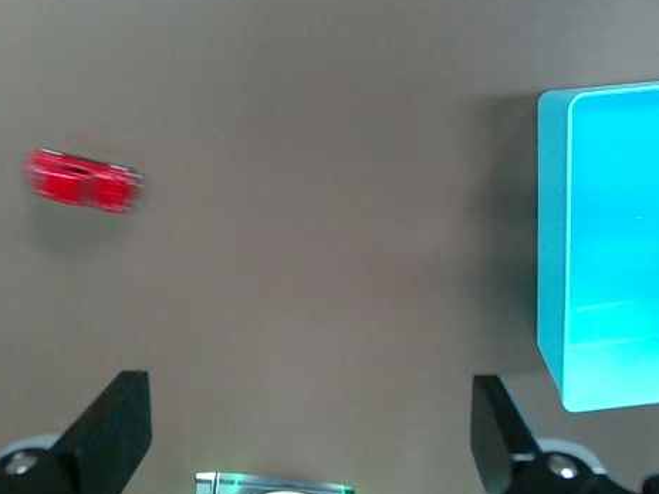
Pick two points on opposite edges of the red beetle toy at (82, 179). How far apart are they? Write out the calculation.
Physical size ≈ 4.6 cm
Endpoints: (77, 204), (87, 159)
Size in pixels = √((87 - 77)² + (204 - 159)²) = 46 px
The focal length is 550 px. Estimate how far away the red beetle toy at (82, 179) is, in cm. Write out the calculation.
Depth = focal length × physical size / size in pixels = 550 × 4.6 / 46 = 55.0 cm
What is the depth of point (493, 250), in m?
0.608
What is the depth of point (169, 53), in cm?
54.5
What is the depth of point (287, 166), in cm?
57.7
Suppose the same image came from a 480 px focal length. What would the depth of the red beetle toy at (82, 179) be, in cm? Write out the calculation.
Depth = focal length × physical size / size in pixels = 480 × 4.6 / 46 = 48.0 cm
